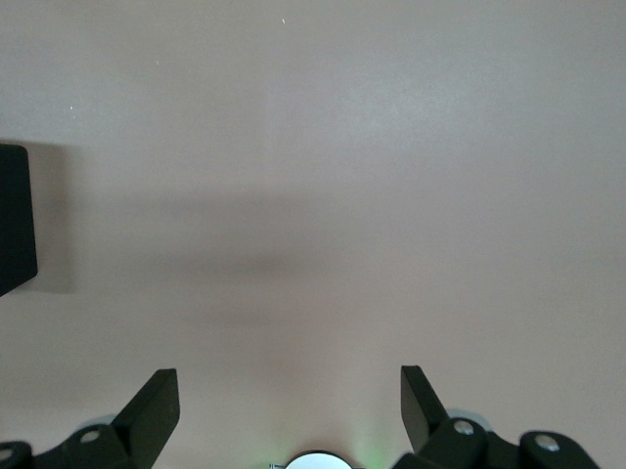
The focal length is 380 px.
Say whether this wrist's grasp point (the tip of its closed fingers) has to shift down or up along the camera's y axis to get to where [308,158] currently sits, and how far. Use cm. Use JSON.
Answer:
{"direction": "up", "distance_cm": 17.9}

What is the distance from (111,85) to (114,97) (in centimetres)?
1.8

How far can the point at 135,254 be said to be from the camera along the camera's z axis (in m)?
0.636

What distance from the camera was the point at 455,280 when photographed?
619mm

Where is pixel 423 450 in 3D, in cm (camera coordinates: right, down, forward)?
(2.5, 5.0, 8.7)

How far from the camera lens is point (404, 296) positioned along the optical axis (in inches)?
24.79

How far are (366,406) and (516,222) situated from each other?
411mm

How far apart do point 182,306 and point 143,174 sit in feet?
0.758

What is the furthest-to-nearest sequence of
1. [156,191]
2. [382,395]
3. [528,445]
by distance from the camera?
[382,395], [156,191], [528,445]

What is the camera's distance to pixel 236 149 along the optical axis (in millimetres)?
586

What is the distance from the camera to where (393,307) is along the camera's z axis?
635mm

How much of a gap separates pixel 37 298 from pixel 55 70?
0.386m

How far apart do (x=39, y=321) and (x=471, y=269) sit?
0.760 meters

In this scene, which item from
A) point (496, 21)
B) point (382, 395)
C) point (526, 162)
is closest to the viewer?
point (496, 21)

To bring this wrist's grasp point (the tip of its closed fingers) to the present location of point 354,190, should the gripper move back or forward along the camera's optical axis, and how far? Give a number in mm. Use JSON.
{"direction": "forward", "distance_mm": 429}

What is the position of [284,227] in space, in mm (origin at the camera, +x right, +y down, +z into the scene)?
(-50, -14, 612)

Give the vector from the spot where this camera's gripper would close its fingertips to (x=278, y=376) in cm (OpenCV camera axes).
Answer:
(-5.6, 19.3, 51.4)

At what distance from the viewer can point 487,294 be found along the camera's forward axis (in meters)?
0.621

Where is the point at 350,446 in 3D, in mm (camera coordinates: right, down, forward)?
(66, 394, 705)

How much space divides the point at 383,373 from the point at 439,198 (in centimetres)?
31.9

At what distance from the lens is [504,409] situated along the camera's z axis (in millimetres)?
670

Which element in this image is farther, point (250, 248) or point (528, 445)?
point (250, 248)

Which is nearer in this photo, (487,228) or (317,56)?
(317,56)

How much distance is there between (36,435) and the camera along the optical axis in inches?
28.88

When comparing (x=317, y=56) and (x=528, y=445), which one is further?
(x=317, y=56)

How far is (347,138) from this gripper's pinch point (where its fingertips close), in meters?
0.465

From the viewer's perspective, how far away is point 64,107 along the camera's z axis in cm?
58.3
